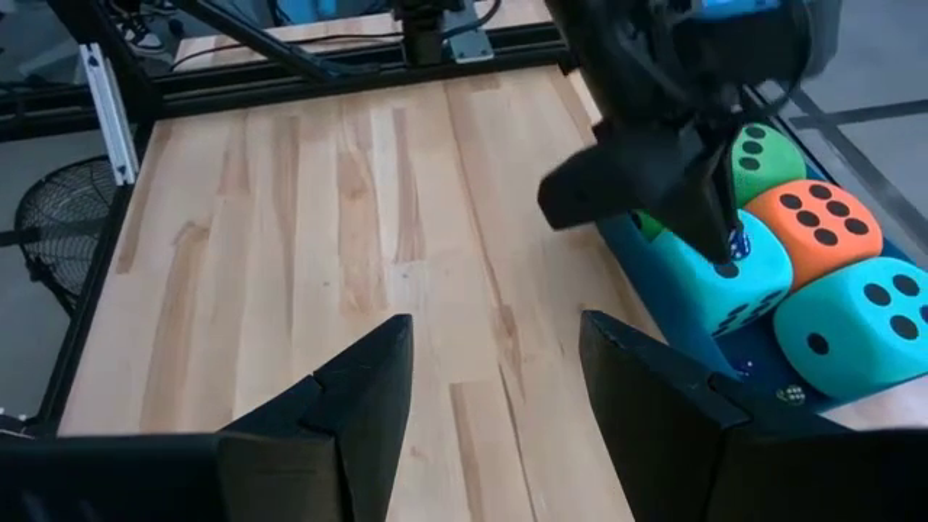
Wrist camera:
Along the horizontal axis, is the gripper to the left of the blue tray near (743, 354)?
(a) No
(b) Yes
b
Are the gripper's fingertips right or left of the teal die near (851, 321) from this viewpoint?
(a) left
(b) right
a
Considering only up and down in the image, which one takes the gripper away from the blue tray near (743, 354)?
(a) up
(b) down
a
